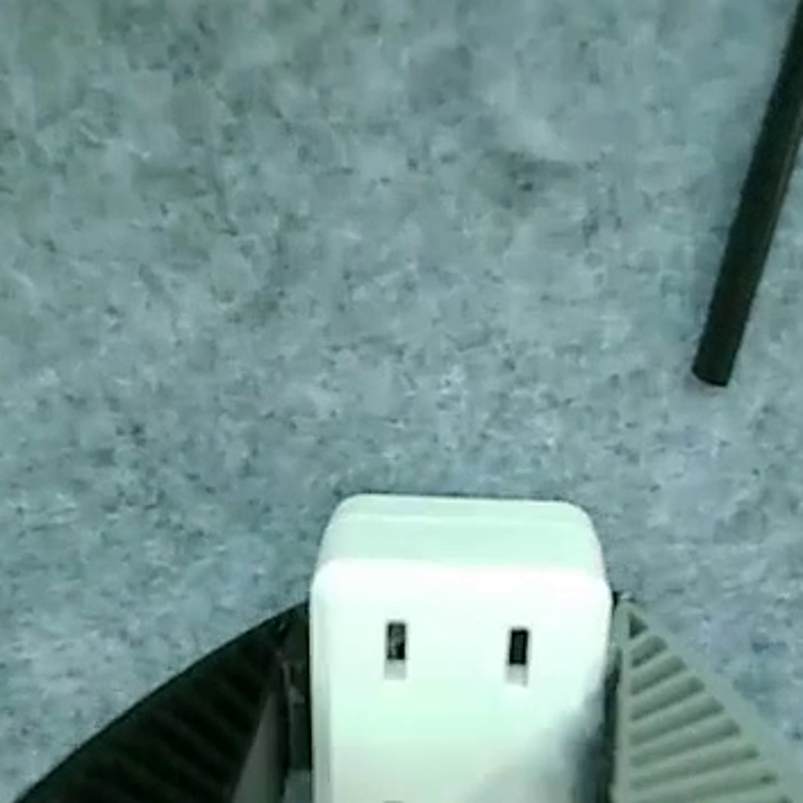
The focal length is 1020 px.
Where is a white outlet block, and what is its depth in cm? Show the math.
Pixel: (462, 610)
Edge pixels: (313, 724), (593, 733)
Size in pixels = √((593 − 313)² + (733 − 724)²) = 280 px
Real size ≈ 2.9 cm
Depth = focal length × real size / size in pixels = 1020 × 2.9 / 280 = 10.6 cm
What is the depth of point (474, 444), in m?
0.112
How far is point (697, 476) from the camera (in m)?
0.112
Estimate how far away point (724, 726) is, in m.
0.101
